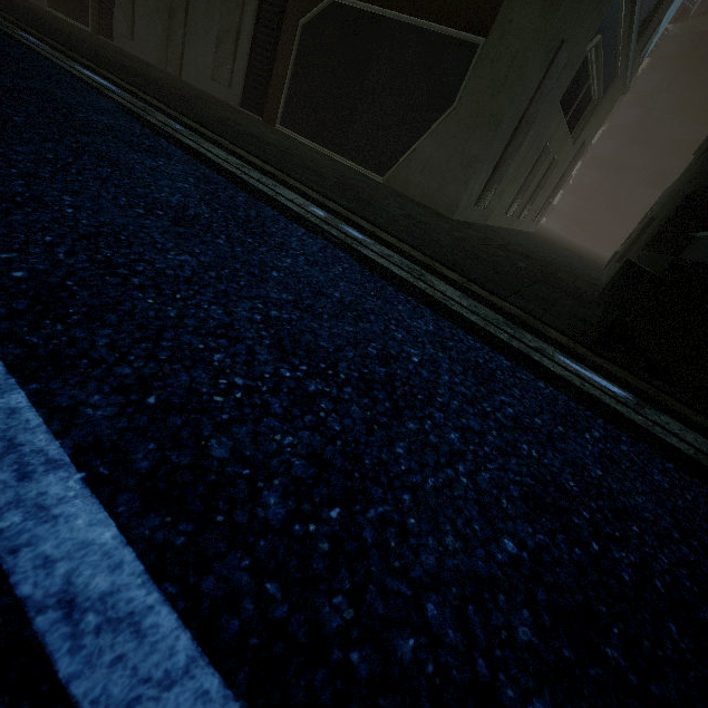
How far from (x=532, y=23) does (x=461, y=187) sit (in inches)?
118

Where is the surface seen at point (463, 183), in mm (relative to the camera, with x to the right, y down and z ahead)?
(2502, -3910, 8181)

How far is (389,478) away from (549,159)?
1450 centimetres

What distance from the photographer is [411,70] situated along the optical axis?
8252 mm

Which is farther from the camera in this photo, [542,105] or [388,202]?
[542,105]

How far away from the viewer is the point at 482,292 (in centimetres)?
383

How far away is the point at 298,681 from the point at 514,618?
636mm

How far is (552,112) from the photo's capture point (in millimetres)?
9532

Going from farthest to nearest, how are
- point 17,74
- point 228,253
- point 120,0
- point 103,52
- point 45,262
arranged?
point 120,0, point 103,52, point 17,74, point 228,253, point 45,262

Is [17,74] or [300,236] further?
[17,74]

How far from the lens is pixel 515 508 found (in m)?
1.36

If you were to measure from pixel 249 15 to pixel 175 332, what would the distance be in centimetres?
1329

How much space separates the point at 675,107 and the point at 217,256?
49.5 meters

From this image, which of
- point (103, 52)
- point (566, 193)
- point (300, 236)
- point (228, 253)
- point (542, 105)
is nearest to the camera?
point (228, 253)

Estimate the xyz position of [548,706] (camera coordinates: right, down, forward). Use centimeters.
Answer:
(46, 84, 85)

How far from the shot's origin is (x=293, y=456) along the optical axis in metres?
1.17

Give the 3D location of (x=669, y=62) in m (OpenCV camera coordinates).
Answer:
(29.93, -27.61, 33.93)

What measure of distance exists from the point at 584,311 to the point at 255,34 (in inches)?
467

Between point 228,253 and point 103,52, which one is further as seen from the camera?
point 103,52

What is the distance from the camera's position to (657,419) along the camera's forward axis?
2.74 meters

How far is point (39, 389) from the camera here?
1024mm

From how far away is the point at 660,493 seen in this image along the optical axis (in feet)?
6.11

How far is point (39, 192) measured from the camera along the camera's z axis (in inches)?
78.2
